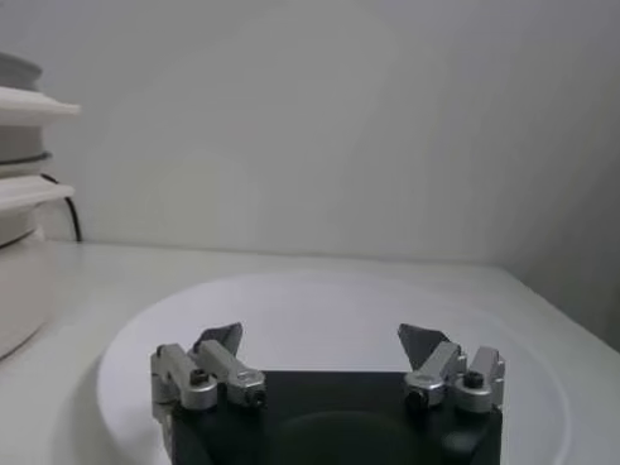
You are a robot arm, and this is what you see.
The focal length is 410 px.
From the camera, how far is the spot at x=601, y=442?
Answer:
Close to 26.4 centimetres.
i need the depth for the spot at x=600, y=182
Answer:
The camera is 56.6 centimetres from the spot at x=600, y=182.
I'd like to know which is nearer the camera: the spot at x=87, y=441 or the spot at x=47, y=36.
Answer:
That would be the spot at x=87, y=441.
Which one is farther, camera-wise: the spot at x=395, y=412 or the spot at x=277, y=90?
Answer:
The spot at x=277, y=90 sits farther back.
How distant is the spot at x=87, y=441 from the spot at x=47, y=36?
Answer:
roughly 54.6 centimetres
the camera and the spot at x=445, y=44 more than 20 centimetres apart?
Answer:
Yep
